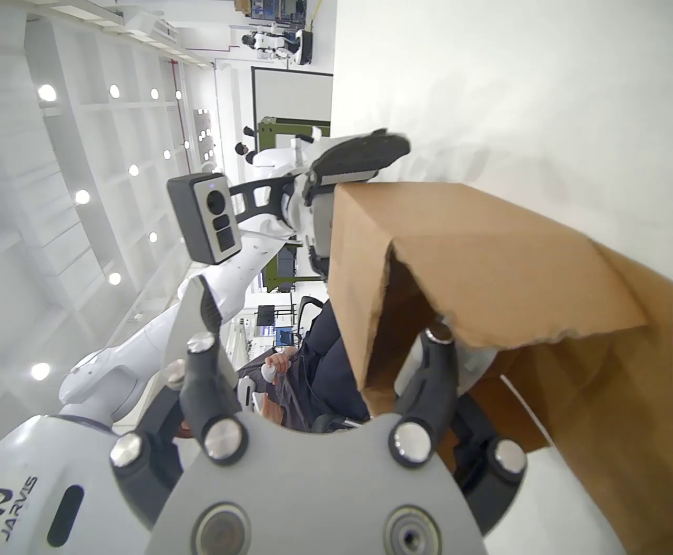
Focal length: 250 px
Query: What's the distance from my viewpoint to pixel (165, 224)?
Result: 5987 millimetres.
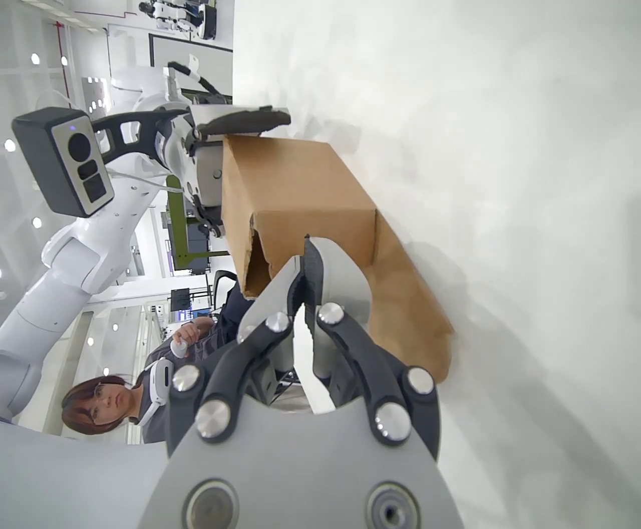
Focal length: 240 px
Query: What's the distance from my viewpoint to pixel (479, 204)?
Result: 92 millimetres.
